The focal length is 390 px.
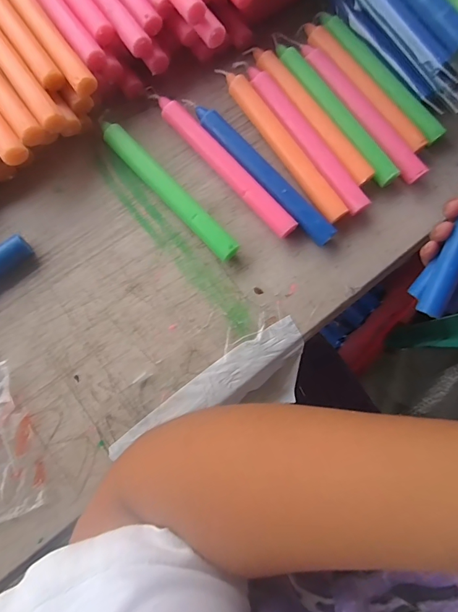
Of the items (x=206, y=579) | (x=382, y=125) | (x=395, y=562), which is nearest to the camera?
(x=395, y=562)

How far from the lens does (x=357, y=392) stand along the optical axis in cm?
51.3

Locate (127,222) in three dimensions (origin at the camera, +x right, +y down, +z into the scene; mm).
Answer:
(-88, -73, 334)

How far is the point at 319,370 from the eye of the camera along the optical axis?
1.622ft

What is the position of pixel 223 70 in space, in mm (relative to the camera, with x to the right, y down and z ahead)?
(-5, -219, 351)

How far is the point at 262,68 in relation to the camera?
0.348m

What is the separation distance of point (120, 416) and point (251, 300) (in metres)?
0.137

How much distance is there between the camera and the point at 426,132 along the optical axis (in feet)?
1.110

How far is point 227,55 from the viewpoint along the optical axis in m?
0.367

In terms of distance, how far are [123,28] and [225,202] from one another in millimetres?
168

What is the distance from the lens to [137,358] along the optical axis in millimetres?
311

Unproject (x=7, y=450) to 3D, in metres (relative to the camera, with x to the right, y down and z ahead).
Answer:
(-0.160, 0.104, 0.287)

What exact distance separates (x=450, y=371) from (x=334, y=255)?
2.710 ft

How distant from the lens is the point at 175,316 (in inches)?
12.52

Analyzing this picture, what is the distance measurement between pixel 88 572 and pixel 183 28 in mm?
392

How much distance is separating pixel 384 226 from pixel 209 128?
176 millimetres

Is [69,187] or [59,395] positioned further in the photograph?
[69,187]

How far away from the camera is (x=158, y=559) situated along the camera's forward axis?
6.73 inches

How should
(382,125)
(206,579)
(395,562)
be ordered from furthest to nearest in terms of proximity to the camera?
(382,125), (206,579), (395,562)

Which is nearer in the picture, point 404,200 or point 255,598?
point 255,598

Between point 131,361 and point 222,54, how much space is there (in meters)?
0.302

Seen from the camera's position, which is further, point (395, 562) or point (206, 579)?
point (206, 579)

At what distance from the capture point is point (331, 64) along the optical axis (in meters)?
0.347
